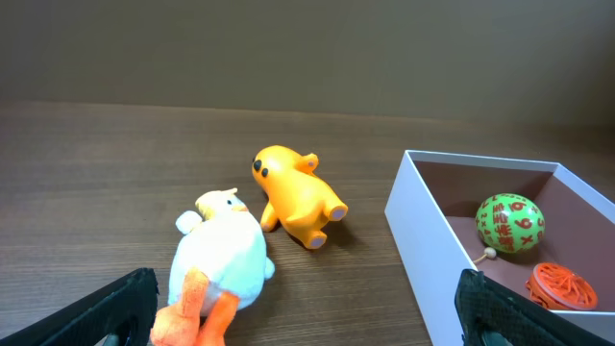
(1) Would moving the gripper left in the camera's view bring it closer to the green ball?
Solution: No.
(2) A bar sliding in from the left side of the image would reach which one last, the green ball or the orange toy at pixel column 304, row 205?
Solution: The green ball.
